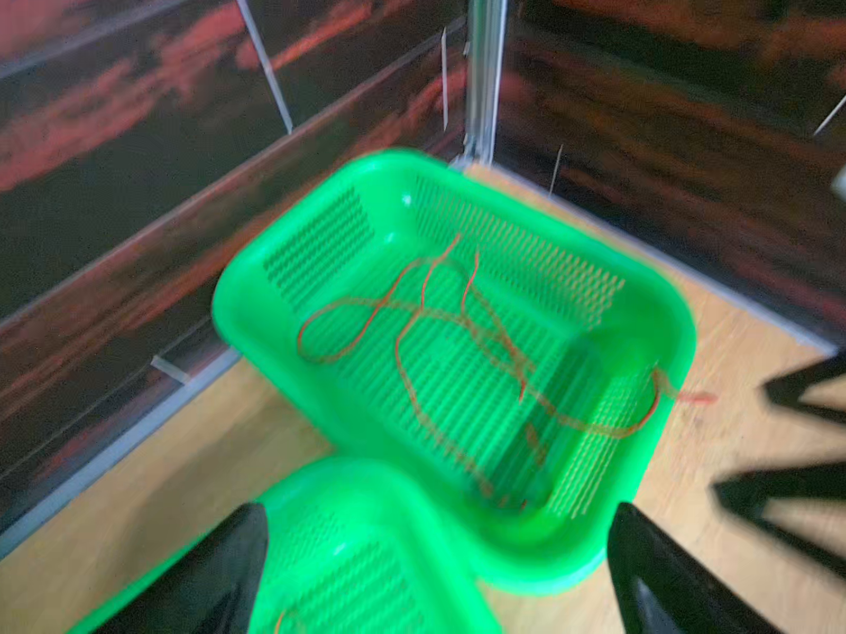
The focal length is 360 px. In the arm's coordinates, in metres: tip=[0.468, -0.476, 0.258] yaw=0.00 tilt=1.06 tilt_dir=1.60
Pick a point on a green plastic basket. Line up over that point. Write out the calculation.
Green plastic basket: at (598, 320)
Going straight down, the gripper lands at: (444, 557)
Offset right in the picture ≈ 0.155 m
Offset up in the picture ≈ 0.186 m
Picture right, in the arm's axes = (cos(yaw), sin(yaw)) = (cos(0.00), sin(0.00)) = (1.000, 0.000)
Picture up, in the arm's axes = (-sin(yaw), cos(yaw)) = (0.000, 1.000)
Move = offset right × picture right + offset up × picture up = 0.155 × (1.000, 0.000) + 0.186 × (0.000, 1.000) = (0.155, 0.186) m
New position = tip + move = (0.468, -0.476) + (0.155, 0.186) = (0.623, -0.290) m
Distance to move = √(0.155² + 0.186²) = 0.242 m
Lined up before moving (within 0.02 m)? 0.242 ≥ 0.02, so no
